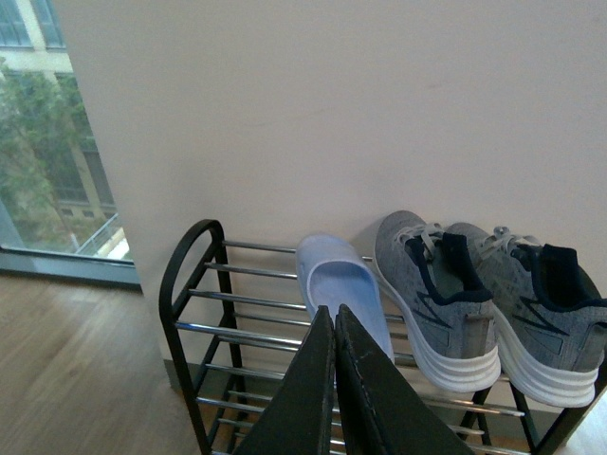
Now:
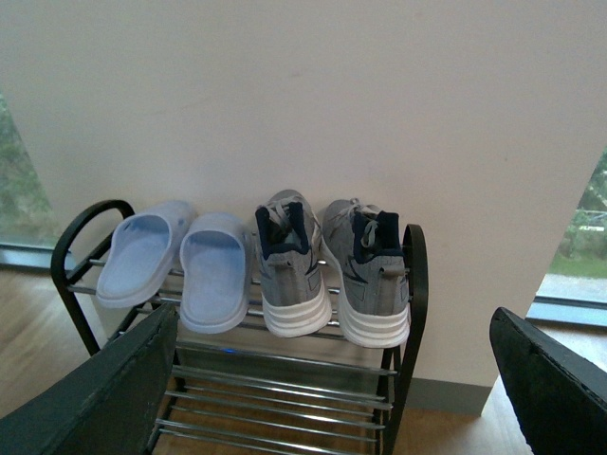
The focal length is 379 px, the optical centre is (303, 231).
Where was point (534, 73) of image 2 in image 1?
[545, 79]
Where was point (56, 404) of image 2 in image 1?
on the gripper
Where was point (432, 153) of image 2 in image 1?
[437, 161]
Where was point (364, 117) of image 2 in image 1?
[365, 123]
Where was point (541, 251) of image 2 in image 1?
hidden
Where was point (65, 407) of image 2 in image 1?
on the gripper
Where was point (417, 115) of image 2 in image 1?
[421, 122]
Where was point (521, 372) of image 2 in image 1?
on the gripper
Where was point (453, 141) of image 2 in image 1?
[459, 150]
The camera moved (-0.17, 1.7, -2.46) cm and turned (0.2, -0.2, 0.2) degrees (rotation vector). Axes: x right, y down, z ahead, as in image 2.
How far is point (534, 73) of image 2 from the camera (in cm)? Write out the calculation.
In image 1: (545, 79)
Lens distortion: small
Without the rotation = (545, 79) rotated by (-0.2, 0.2, -0.2) degrees = (546, 79)
Parallax in x = 546 − 534 = 12 px
Pixels from centre = 546 − 303 = 243 px
Depth = (focal length × move right − pixels from centre × move ahead) / parallax = (379 × (-0.17) − 243 × (-2.46)) / 12 = (-64.43 − (-597.78)) / 12 = 533.35 / 12 = 44.4 cm
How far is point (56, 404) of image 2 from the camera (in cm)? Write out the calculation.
In image 1: it moves with the camera, so can't triangulate
Depth by eye ≈ 6.4 cm
